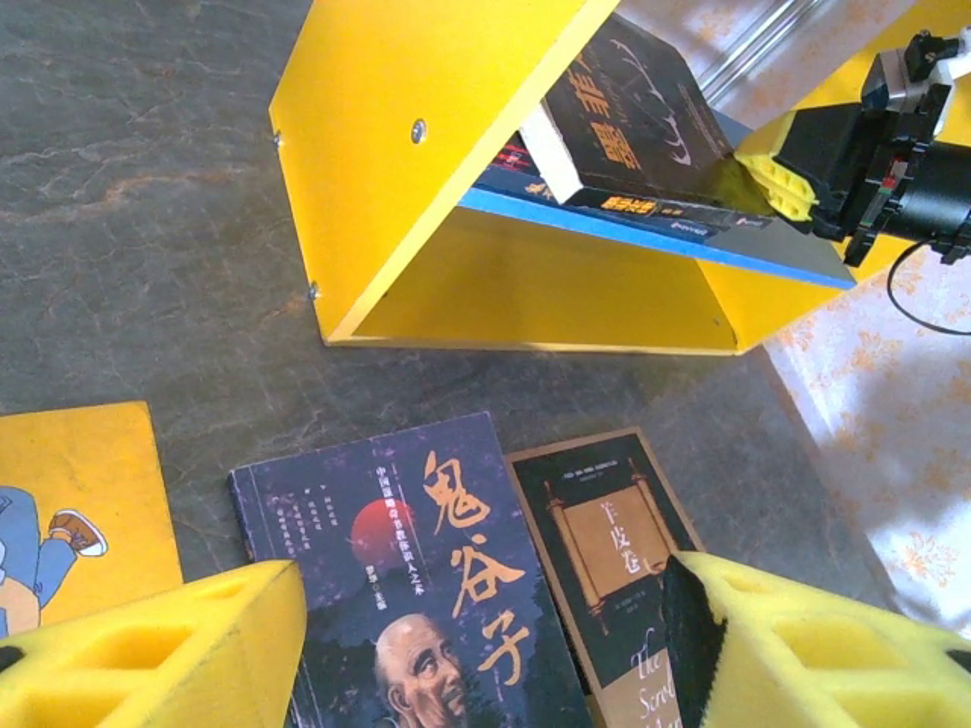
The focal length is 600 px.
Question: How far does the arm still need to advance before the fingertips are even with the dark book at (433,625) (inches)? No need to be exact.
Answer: Close to 6 in.

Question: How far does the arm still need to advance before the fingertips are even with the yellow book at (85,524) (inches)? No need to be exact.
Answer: Close to 4 in.

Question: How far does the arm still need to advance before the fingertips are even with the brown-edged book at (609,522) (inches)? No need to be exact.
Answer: Close to 10 in.

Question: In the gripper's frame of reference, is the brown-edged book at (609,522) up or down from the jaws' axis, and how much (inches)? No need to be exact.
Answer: Go 8 in down.

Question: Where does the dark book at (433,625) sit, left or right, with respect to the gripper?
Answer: Left, as far as I can tell.

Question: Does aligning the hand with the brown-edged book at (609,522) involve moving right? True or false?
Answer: True.

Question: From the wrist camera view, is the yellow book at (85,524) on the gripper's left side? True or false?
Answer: True.

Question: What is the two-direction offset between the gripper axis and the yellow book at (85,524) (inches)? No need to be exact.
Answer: You'd move 6 in left and 3 in down.

